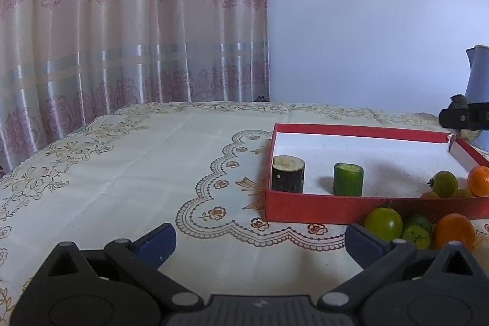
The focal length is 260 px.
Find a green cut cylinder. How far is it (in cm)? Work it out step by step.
Pixel: (347, 177)
Opposite edges: (333, 178), (363, 180)
Size in the image = √((363 − 333)² + (180 − 178)²) = 30 px
Real size ≈ 3.1 cm
Distance = focal length × real size ÷ size in the image = 260 × 3.1 ÷ 30 = 26.9 cm
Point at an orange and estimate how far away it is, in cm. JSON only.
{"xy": [481, 180], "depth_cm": 23.8}
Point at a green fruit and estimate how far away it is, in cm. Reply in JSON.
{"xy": [383, 222], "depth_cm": 18.9}
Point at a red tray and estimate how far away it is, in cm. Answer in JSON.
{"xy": [328, 208], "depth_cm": 21.7}
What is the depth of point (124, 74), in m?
0.76
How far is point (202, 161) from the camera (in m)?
0.35
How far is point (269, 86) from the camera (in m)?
1.36
